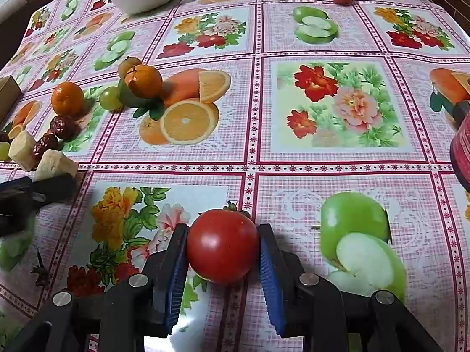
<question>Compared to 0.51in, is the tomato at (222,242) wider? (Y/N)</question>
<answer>Y.</answer>
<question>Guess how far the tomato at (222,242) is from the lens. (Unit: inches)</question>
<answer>Around 3.9in.</answer>
